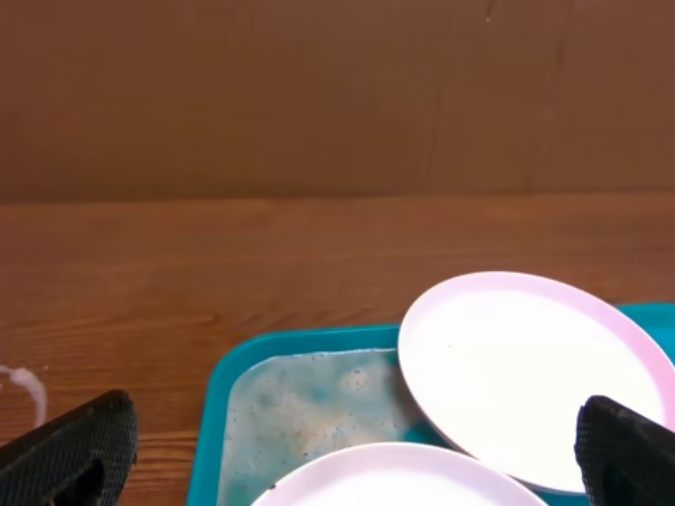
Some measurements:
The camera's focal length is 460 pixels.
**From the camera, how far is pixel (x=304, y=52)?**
It's 0.529 m away.

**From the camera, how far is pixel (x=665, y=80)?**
It's 0.557 m away.

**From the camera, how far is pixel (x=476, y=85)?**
It's 0.552 m away.

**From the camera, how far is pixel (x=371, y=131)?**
It's 0.580 m away.

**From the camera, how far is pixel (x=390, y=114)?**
It's 0.569 m away.

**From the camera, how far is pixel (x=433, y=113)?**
It's 0.570 m away.

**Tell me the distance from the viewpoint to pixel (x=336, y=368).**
Depth: 0.335 m.

